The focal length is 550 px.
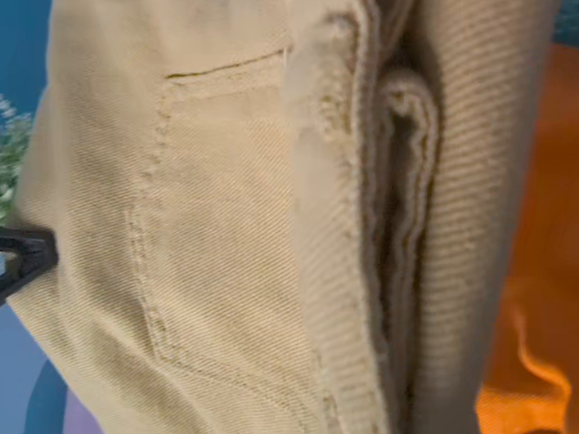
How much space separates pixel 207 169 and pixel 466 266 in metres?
0.141

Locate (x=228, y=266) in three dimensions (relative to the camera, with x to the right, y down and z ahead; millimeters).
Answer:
(-19, 15, 192)

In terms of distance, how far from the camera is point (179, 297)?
8.38 inches

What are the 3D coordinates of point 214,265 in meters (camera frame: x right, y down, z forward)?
(-0.024, 0.015, 0.198)

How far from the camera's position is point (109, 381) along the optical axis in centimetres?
24.9

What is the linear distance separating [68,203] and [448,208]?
0.223m

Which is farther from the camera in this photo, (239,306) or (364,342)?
(239,306)

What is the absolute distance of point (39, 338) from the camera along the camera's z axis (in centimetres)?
28.3

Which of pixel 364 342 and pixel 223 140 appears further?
pixel 223 140

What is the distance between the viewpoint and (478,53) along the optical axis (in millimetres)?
72

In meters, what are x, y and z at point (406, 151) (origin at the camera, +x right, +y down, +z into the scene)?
(0.017, -0.009, 0.076)

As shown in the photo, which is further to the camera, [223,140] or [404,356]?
[223,140]

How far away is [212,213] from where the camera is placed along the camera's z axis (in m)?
0.201

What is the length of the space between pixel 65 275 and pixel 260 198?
12.9 cm

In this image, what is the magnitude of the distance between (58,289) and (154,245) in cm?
7.4

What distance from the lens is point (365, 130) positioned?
0.076 meters

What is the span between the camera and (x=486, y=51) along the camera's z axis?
0.234 feet

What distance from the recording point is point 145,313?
234 mm

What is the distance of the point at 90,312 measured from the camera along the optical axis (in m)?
0.254

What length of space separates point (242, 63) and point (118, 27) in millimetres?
77
